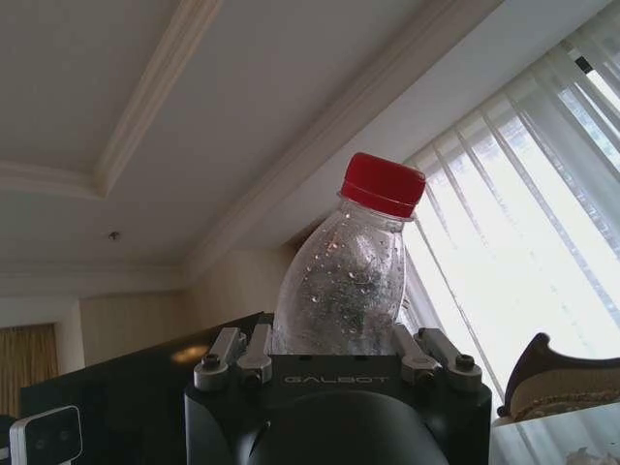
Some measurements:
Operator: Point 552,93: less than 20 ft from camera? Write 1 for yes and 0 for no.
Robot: 1
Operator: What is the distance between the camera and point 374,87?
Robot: About 6.9 ft
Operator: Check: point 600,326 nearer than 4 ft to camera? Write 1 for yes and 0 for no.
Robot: 0
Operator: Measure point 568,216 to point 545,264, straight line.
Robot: About 1.0 ft
